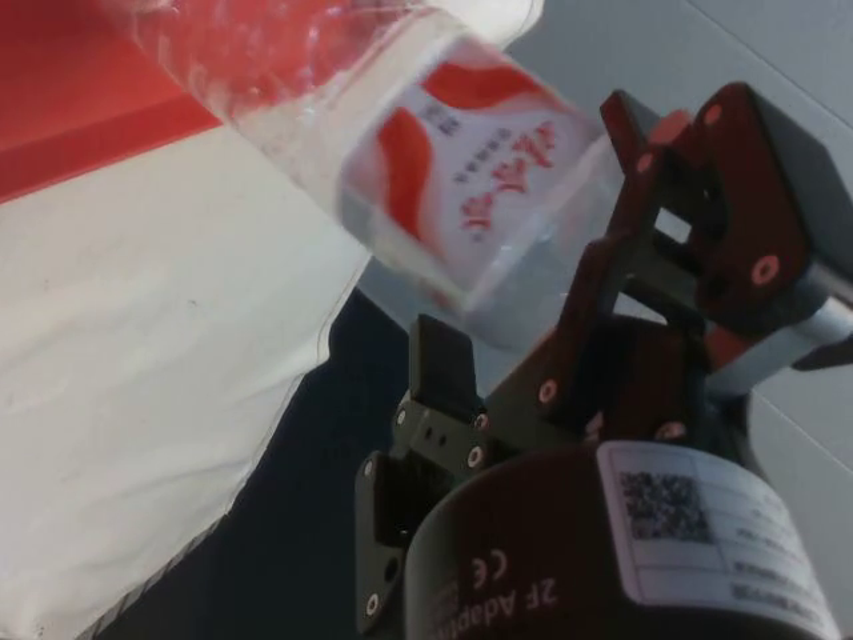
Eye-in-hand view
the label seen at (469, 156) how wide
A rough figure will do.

Something like 5 cm.

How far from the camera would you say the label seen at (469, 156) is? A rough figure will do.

Maybe 21 cm.

